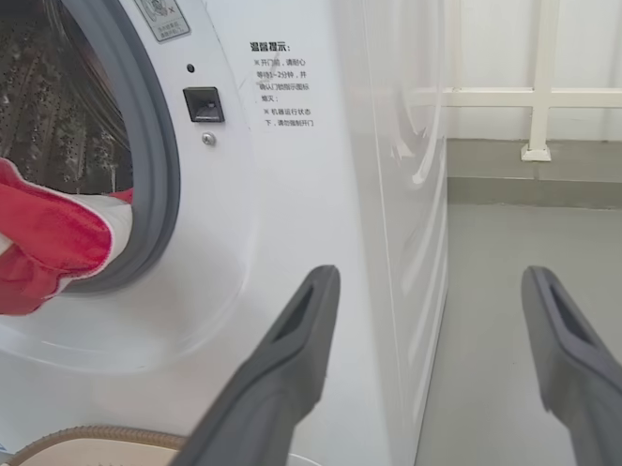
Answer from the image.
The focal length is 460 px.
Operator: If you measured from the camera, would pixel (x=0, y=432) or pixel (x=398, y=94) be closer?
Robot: pixel (x=398, y=94)
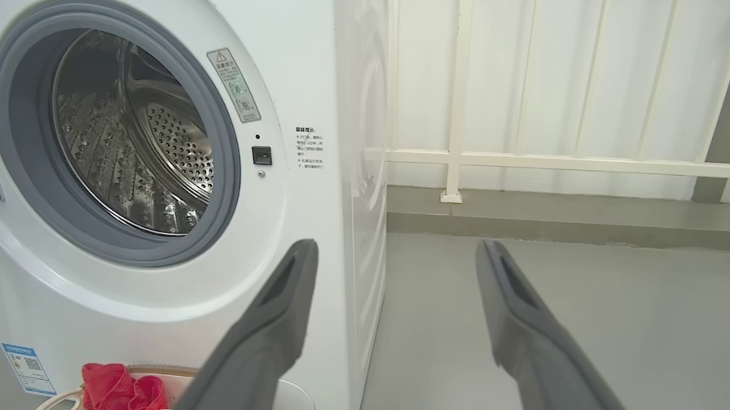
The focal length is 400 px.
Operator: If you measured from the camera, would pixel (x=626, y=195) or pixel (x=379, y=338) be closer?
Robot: pixel (x=379, y=338)
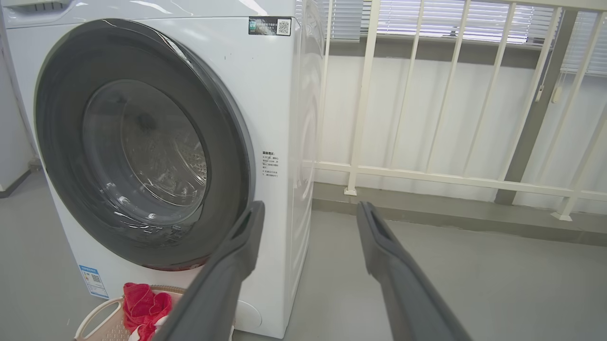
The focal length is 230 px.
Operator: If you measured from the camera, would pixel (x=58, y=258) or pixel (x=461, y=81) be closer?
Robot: pixel (x=58, y=258)
